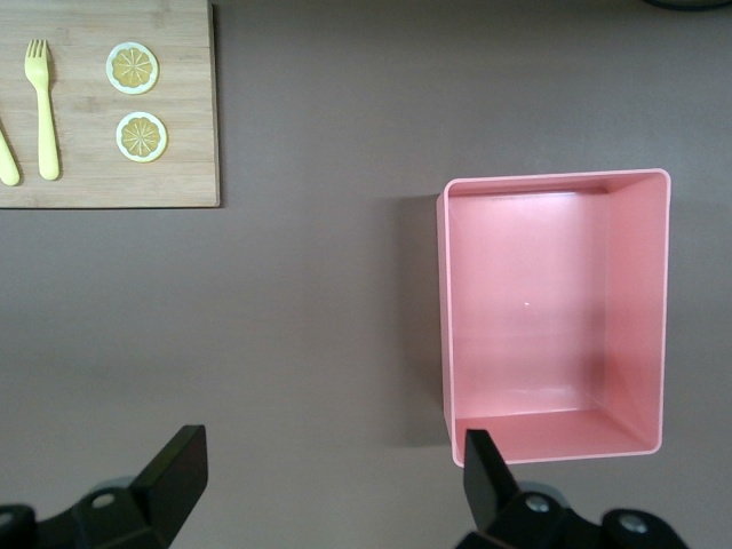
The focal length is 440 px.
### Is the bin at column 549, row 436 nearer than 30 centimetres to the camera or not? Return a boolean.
False

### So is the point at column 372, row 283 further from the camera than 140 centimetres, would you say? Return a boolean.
False

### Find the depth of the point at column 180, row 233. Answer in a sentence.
The depth of the point at column 180, row 233 is 55.6 centimetres.

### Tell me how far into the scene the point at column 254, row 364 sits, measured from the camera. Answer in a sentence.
From where the picture was taken, the point at column 254, row 364 is about 58.0 centimetres away.

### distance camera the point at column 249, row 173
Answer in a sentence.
From where the picture was taken, the point at column 249, row 173 is about 54.9 centimetres away.

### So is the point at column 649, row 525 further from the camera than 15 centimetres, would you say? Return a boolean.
False

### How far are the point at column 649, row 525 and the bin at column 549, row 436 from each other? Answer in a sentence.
The estimated distance from the bin at column 549, row 436 to the point at column 649, row 525 is 50.0 centimetres.

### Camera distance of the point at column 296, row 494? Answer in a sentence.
Relative to the camera, the point at column 296, row 494 sits at a depth of 60.5 centimetres.

